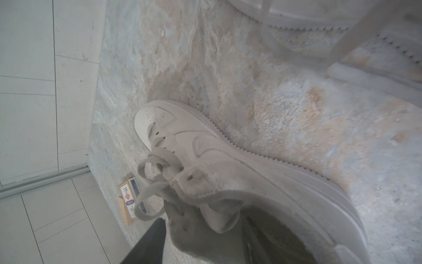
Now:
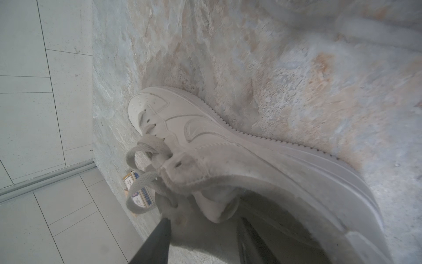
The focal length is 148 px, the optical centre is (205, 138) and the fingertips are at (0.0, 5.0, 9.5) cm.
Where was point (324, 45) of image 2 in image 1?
[317, 81]
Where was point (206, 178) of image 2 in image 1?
[216, 191]
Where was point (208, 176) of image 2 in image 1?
[217, 190]
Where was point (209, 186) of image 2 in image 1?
[218, 199]
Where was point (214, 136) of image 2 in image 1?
[220, 153]
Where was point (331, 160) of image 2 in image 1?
[322, 180]
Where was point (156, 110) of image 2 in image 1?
[165, 124]
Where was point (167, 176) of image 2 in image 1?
[179, 188]
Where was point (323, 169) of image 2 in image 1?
[316, 188]
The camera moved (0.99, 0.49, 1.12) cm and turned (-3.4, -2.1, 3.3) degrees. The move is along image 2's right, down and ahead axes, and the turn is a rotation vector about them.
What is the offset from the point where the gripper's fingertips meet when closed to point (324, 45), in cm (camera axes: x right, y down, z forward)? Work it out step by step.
Match in image 1: (317, 81)
Lens distortion: small, but non-square pixels can throw off triangulation
Depth by eye ≈ 10.7 cm
Right of the camera ≈ 8.7 cm
Down from the camera ≈ -6.3 cm
From the fingertips = (right, down, depth) - fingertips = (8.7, -6.3, 10.7) - (0.0, 5.0, 9.5) = (8.7, -11.3, 1.2) cm
Would closing now pinch that exact spot? no
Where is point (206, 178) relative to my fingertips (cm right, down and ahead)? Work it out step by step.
Match in image 1: (216, 191)
Lens distortion: small
With the camera's turn undone = (216, 191) rotated by (3.4, 2.1, -3.3) degrees = (224, 181)
Shift in x = 224 - 206 = 18 px
Pixels from centre = 224 - 205 = 19 px
Depth = (focal length * move right - pixels from centre * move ahead) / shift = (148 * 0.99 - 19 * 1.12) / 18 = (146.52 - 21.28) / 18 = 125.24 / 18 = 7.0 cm
Right of the camera ≈ 0.1 cm
Down from the camera ≈ 1.7 cm
From the fingertips = (right, down, depth) - fingertips = (0.1, 1.7, 7.0) - (0.0, 5.0, 9.5) = (0.1, -3.3, -2.5) cm
Would closing now pinch that exact spot? no
